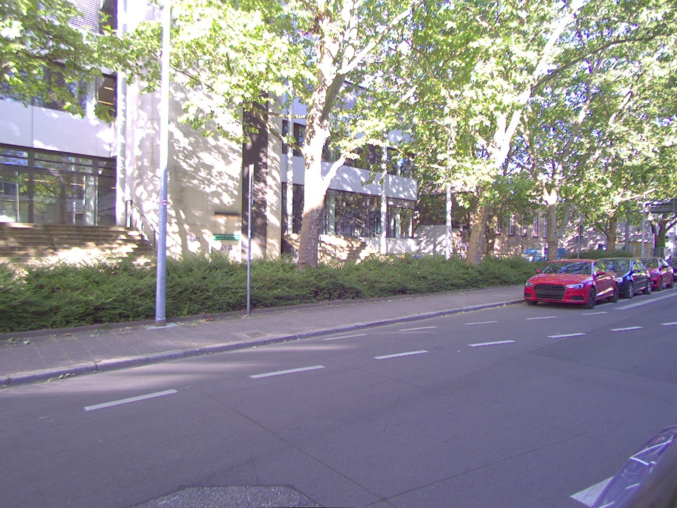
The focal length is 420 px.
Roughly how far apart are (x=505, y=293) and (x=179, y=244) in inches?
486

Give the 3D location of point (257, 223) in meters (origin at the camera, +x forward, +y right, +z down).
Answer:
(18.90, -3.69, -1.33)

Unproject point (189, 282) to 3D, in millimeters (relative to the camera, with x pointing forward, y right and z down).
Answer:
(8941, -3246, 587)

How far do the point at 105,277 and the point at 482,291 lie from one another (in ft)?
41.0

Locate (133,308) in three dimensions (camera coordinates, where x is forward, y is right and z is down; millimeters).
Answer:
(7711, -3895, 1003)

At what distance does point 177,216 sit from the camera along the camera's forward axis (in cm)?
1623

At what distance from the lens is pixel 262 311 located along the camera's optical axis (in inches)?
375

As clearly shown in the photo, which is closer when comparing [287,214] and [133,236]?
[133,236]

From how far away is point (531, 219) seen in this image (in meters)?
47.3

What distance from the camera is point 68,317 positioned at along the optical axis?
272 inches

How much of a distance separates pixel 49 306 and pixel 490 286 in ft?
48.6

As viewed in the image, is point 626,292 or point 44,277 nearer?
point 44,277

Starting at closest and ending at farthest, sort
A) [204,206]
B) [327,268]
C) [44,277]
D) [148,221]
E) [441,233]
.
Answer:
[44,277] → [327,268] → [148,221] → [204,206] → [441,233]

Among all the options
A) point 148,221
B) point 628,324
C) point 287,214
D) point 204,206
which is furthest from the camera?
point 287,214

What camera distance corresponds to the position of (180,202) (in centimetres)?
1628

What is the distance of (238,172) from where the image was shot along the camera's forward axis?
1810 centimetres

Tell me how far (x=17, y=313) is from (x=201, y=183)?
11.1 m

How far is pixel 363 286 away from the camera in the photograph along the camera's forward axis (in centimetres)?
1212

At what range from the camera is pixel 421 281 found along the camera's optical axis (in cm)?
1422

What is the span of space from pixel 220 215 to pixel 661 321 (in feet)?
48.1

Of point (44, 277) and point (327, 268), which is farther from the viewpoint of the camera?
point (327, 268)

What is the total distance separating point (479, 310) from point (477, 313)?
605mm

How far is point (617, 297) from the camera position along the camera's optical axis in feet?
47.8
